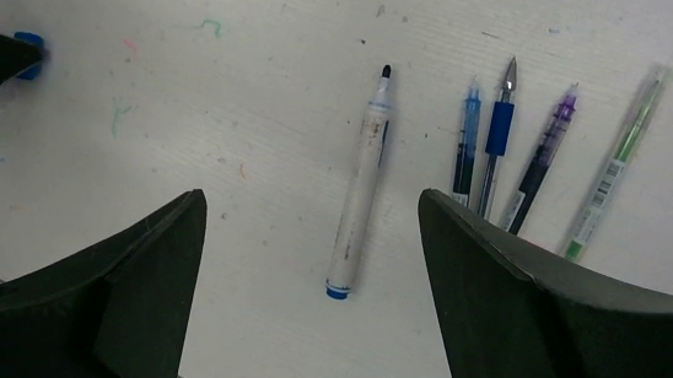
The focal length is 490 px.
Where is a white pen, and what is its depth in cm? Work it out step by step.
Location: (359, 200)
Endpoints: (336, 299), (389, 67)
Size in pixels = sqrt((389 - 336)**2 + (299 - 67)**2) = 238 px
True size ~ 14.2 cm
Depth = focal length * true size / size in pixels = 490 * 14.2 / 238 = 29.2 cm
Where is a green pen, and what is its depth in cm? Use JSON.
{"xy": [645, 104], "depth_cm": 24.8}
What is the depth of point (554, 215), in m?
0.263
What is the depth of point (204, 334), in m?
0.315
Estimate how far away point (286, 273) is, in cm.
30.0
